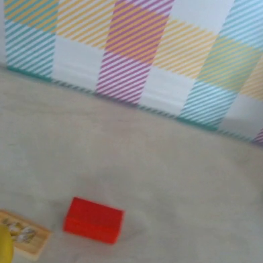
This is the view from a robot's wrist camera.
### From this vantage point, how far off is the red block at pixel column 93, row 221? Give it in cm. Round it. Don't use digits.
Twenty-eight centimetres

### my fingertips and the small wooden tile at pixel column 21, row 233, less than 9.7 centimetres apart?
No

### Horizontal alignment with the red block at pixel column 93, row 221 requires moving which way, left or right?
Left

